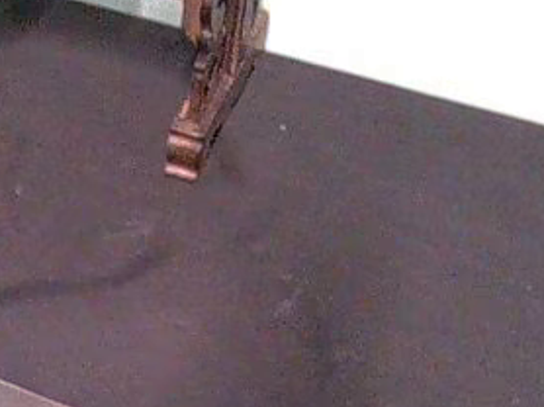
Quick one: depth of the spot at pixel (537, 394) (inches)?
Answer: Estimated at 10.2 in.
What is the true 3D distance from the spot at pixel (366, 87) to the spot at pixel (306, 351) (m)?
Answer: That's roughly 0.153 m.
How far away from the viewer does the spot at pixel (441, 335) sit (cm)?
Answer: 26.9 cm.
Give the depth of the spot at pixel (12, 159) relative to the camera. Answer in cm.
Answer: I'd estimate 30.2 cm.
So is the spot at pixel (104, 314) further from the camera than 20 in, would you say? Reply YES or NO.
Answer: NO
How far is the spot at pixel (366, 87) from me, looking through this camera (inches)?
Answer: Close to 14.5 in.
